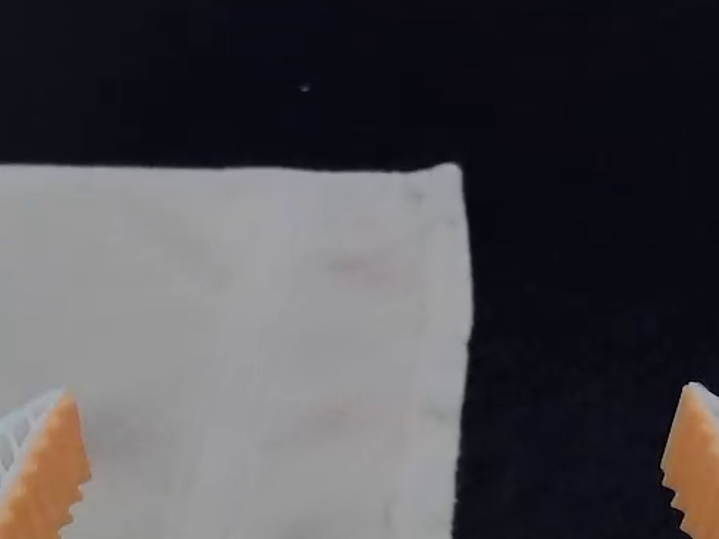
Pixel (84,273) to pixel (334,335), how far in inches?

4.2 in

Identify the one closer to the camera: pixel (84,273) or pixel (657,31).

pixel (84,273)

Which one is closer to the lens, pixel (34,450) or pixel (224,345), in this image?

pixel (34,450)

In this picture, how far from the camera is pixel (340,301) in inches?

11.6 in

the camera and pixel (441,494) less than 7 in apart? Yes or no?

no

How far is pixel (441,494) located from pixel (224,345) in inches?

3.7 in

Say the depth of pixel (334,335). Measure in inches.

11.2 in

Let me check the distance from pixel (657,31) to pixel (340,301). Measure in inches.

10.1 in

